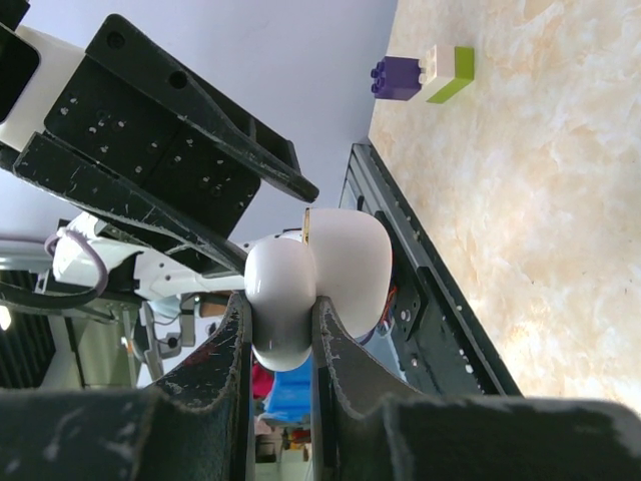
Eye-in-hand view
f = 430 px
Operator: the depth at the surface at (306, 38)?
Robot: 27.1 in.
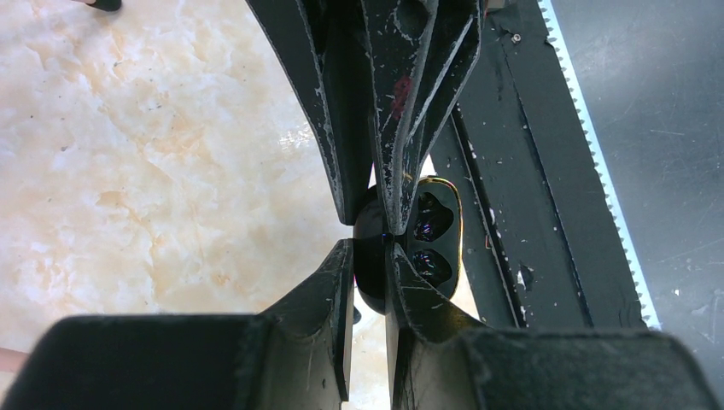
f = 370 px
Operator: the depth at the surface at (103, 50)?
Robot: 12.5 in.
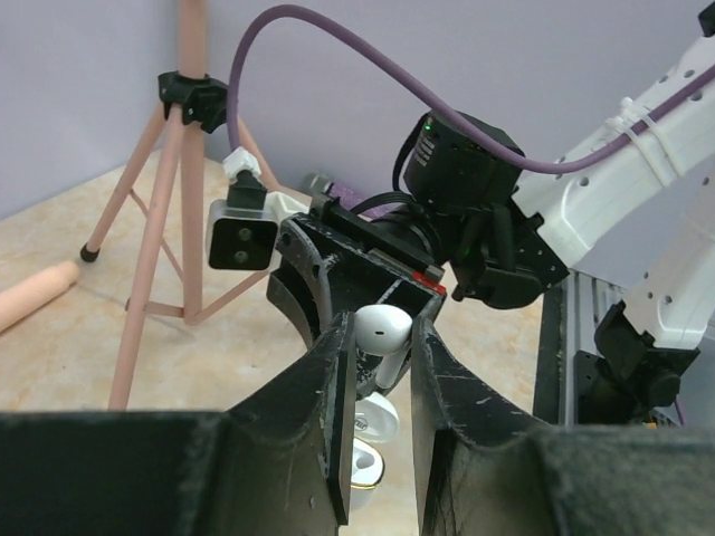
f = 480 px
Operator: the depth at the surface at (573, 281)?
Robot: 30.7 in.
